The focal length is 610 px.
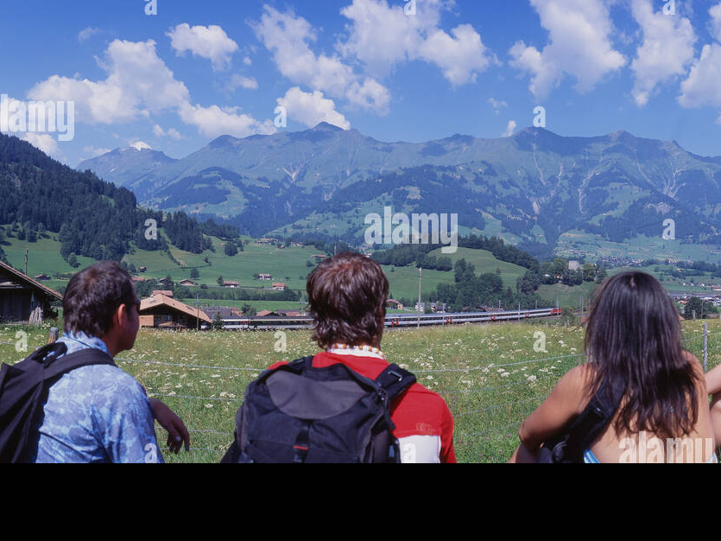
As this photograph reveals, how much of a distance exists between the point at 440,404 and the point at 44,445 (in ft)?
5.81

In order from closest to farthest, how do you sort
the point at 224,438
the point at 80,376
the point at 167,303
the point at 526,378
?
the point at 80,376 < the point at 224,438 < the point at 526,378 < the point at 167,303

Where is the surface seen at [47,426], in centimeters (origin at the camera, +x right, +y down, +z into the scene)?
(-137, 69, 282)

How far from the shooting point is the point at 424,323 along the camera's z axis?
199ft

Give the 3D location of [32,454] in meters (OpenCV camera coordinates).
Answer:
(-1.44, 0.81, 2.84)

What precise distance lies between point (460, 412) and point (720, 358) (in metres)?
7.74

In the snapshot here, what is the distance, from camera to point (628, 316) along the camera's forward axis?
101 inches

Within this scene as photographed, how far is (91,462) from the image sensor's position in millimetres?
2871

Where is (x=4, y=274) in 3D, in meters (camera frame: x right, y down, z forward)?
(-19.84, 0.22, 36.11)

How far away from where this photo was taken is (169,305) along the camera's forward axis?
2016 inches

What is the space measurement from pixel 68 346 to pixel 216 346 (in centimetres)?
1801

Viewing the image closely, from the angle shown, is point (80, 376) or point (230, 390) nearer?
point (80, 376)

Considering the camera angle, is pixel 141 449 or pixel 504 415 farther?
pixel 504 415

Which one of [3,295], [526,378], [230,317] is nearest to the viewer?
[526,378]

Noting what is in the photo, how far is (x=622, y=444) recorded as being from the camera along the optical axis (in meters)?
2.60

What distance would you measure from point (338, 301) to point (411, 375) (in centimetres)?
48

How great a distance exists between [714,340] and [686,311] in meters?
28.2

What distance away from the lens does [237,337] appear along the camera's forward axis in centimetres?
2690

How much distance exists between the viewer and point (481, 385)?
1012 centimetres

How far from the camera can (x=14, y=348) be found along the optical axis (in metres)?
16.6

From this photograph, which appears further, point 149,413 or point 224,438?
point 224,438

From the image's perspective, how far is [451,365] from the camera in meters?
13.7

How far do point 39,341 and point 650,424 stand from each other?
2057 cm
